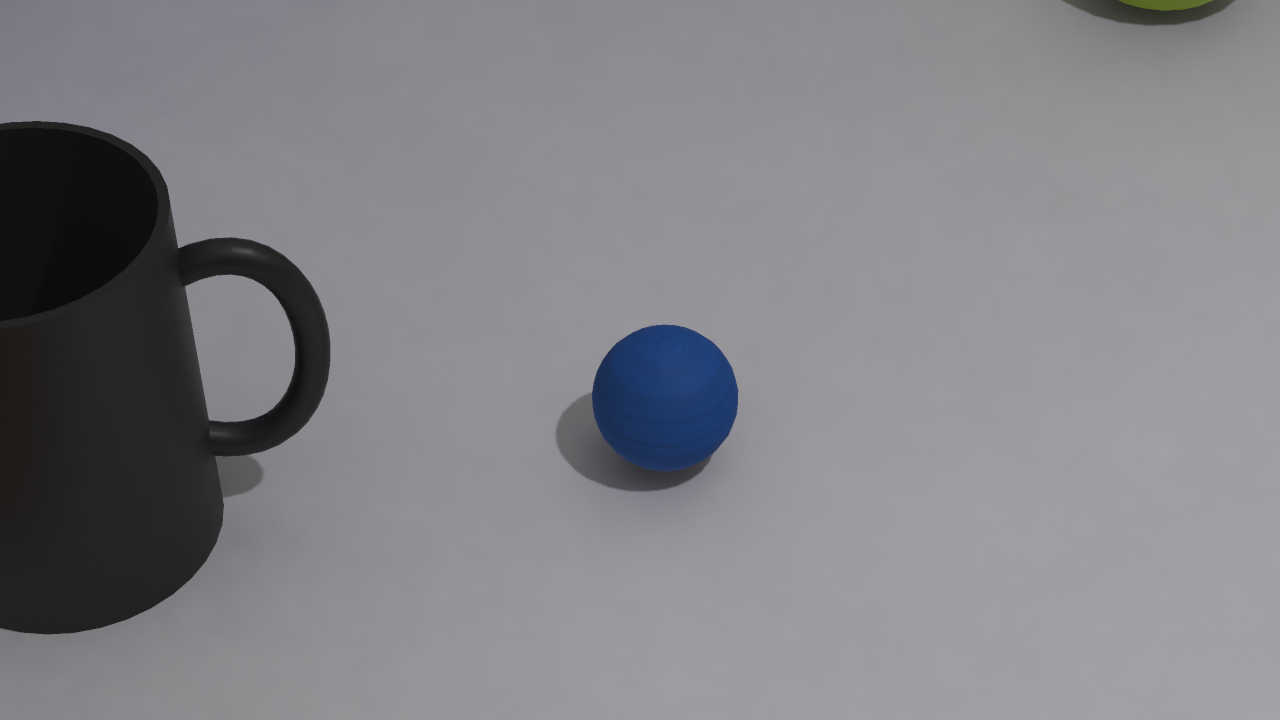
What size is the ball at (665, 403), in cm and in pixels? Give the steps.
True size ≈ 4.2 cm
Opposite edges: (665, 325), (665, 470)
Size in pixels = 470 - 325 = 145 px
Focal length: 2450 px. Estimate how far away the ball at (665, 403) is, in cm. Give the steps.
Distance = focal length × true size / size in pixels = 2450 × 4.2 / 145 = 71.0 cm
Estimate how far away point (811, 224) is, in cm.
80.8
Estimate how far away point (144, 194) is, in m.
0.66
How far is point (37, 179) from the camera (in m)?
0.68
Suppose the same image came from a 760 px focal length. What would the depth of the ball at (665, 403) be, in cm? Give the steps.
Distance = focal length × true size / size in pixels = 760 × 4.2 / 145 = 22.0 cm
